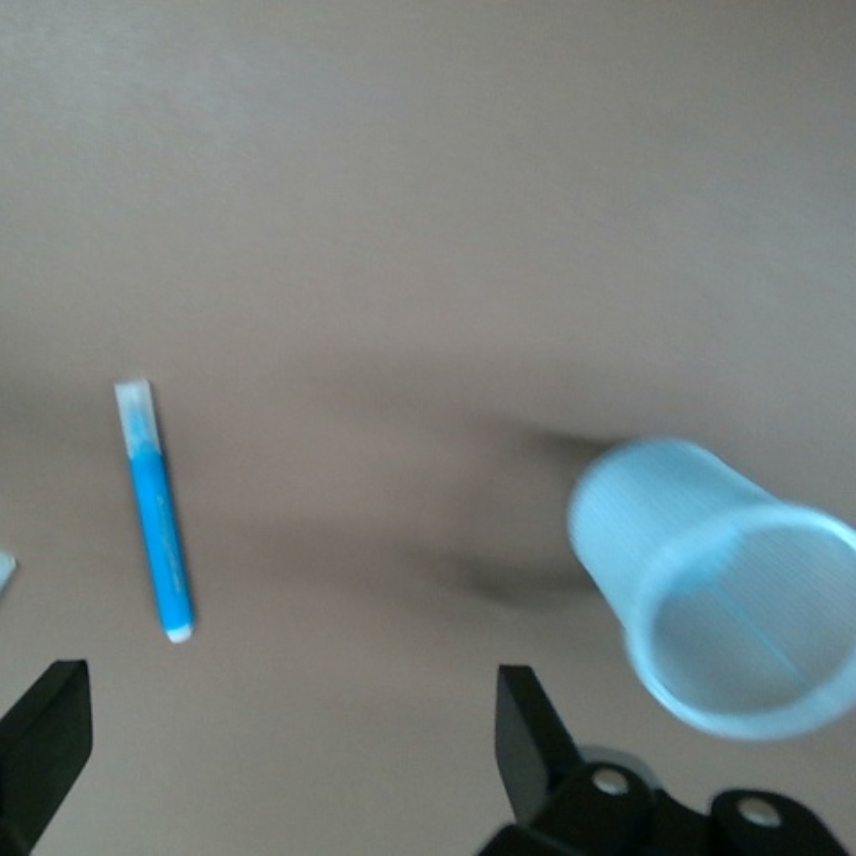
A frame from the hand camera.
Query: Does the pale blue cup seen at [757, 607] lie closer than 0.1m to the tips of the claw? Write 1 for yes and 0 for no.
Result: 0
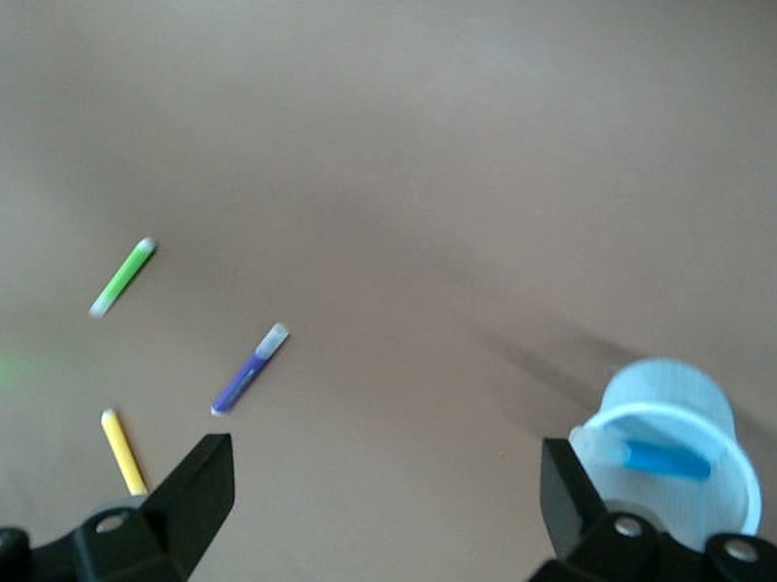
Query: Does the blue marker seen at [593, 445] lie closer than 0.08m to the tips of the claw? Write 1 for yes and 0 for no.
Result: 0
